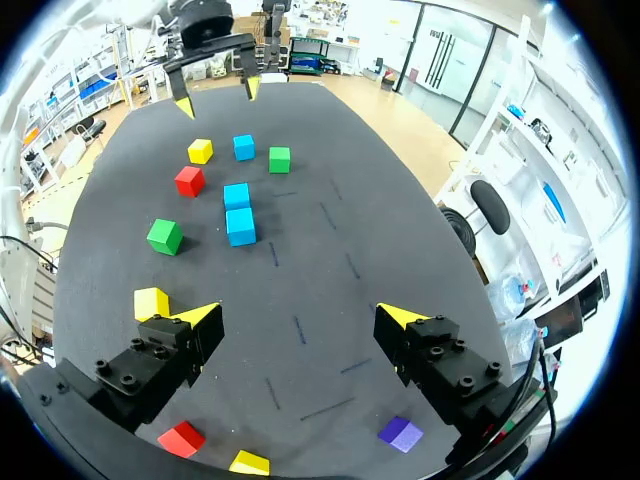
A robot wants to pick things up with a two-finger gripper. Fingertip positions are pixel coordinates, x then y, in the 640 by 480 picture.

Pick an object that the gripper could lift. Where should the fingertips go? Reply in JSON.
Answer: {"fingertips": [[171, 183], [214, 188]]}

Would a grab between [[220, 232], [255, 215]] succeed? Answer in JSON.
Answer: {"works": true}

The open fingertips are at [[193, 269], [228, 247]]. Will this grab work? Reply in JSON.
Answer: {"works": false, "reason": "finger_hits_object"}

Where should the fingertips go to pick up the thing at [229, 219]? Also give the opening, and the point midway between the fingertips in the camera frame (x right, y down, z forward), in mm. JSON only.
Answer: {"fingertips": [[221, 234], [263, 228]], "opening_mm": 51, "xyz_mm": [-76, -2, 240]}

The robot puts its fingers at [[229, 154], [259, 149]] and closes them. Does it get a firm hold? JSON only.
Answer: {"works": true}

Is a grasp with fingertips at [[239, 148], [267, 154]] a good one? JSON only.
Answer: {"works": false, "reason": "finger_hits_object"}

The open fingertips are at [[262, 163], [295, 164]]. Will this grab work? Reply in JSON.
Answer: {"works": true}

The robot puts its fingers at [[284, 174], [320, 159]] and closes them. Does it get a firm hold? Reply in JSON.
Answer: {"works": false, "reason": "slips"}

